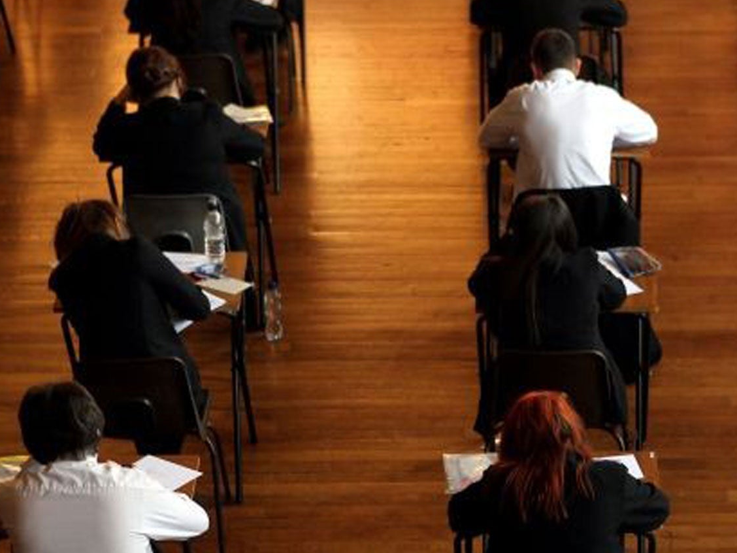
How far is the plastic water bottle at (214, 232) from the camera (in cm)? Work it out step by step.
Edge pixels: (214, 197), (217, 275)
Physical span ~ 29.0 cm
Apparent span = sqrt((217 - 214)**2 + (275 - 197)**2) = 78 px
Focal length ~ 2100 px
Depth = focal length * physical span / apparent span = 2100 * 29.0 / 78 = 780.8 cm
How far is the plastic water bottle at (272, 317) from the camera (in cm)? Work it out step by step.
Edge pixels: (273, 285), (274, 342)
Physical span ~ 23.2 cm
Apparent span = sqrt((274 - 273)**2 + (342 - 285)**2) = 57 px
Depth = focal length * physical span / apparent span = 2100 * 23.2 / 57 = 854.7 cm
